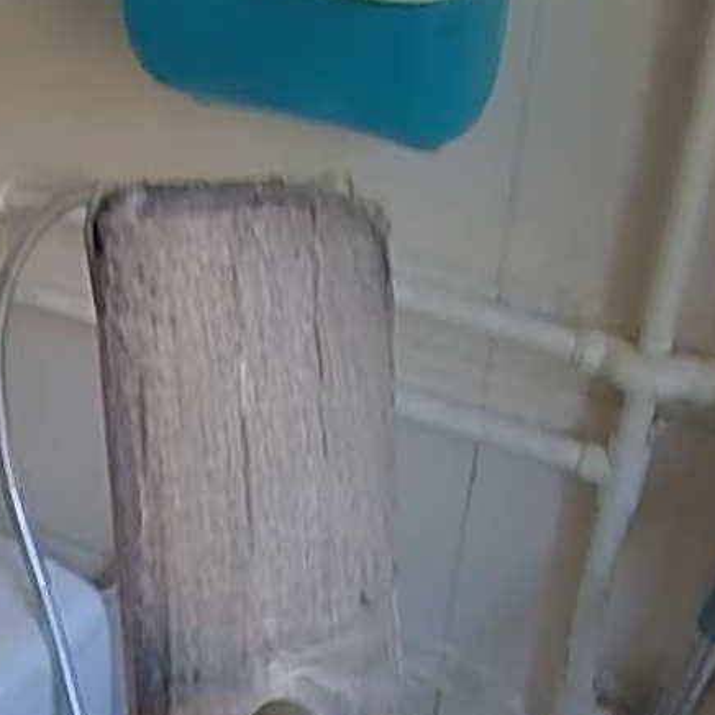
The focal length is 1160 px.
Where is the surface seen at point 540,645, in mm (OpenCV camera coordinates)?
(144, 227, 917)

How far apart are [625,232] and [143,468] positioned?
0.482 metres

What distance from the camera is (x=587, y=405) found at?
781 mm

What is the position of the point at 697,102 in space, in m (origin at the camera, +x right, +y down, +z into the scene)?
(0.198, -0.149, 0.664)

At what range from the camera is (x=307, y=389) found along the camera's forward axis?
367 millimetres

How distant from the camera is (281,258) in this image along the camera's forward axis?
0.354m

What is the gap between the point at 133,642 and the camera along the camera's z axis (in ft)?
1.063

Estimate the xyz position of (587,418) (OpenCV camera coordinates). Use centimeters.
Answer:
(15.6, 4.2, 78.3)

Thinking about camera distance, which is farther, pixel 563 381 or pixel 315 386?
pixel 563 381

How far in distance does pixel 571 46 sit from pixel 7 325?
1.634 ft

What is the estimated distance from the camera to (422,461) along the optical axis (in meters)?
0.847

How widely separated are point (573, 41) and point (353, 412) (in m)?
0.426

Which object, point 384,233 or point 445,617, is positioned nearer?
point 384,233

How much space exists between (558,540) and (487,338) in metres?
0.178

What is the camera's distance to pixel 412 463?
33.47 inches

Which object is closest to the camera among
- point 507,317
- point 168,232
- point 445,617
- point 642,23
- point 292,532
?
point 168,232

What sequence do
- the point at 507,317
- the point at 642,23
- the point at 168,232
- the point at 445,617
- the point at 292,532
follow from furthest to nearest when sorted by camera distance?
the point at 445,617 > the point at 507,317 > the point at 642,23 > the point at 292,532 > the point at 168,232

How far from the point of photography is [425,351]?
2.637ft

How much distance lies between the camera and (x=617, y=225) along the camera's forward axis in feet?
2.407

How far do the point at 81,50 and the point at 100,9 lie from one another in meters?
0.076

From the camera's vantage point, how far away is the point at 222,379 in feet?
1.107

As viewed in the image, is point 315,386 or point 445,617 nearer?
point 315,386

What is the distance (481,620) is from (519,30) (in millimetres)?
458
